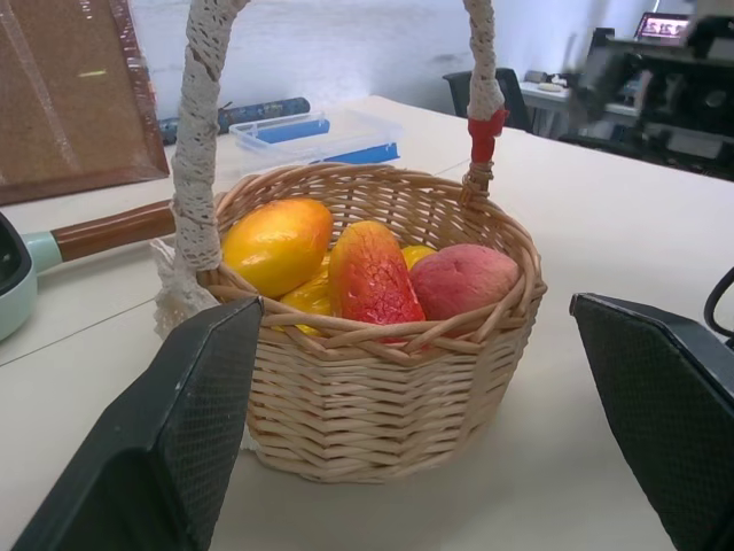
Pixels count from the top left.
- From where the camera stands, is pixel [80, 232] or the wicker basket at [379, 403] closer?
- It's the wicker basket at [379, 403].
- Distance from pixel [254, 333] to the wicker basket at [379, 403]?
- It comes to 10.2 cm.
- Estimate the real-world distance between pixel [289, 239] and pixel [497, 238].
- About 12.8 cm, straight-line.
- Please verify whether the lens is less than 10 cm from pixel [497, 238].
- No.
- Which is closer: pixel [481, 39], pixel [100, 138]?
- The closer one is pixel [481, 39].
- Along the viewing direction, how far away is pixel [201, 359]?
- Roughly 6.9 cm from the viewpoint.
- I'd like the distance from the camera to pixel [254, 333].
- Roughly 9.6 cm.
